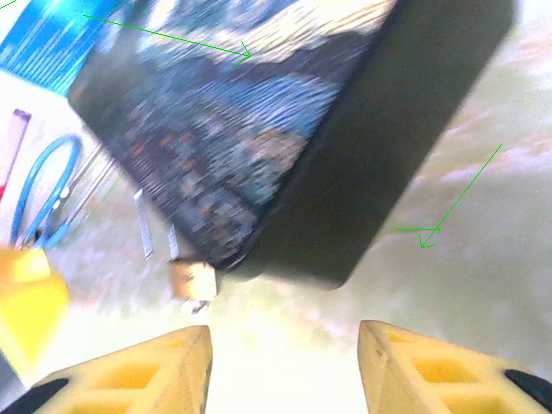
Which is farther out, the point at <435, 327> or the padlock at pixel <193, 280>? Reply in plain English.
The padlock at pixel <193, 280> sits farther back.
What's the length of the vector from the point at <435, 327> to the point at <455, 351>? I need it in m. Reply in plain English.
My estimate is 0.085m.
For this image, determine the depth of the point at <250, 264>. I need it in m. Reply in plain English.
0.112m from the camera.
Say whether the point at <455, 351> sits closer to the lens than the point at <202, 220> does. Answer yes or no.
yes
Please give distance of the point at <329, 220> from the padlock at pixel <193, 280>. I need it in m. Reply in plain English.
It comes to 0.124m.
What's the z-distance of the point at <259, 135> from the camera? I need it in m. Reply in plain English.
It's roughly 0.119m from the lens.
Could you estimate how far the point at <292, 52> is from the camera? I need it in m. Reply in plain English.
About 0.121m.
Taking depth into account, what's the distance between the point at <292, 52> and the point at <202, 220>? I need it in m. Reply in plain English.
The distance is about 0.070m.
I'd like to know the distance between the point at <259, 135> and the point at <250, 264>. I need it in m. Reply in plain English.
Estimated: 0.045m.
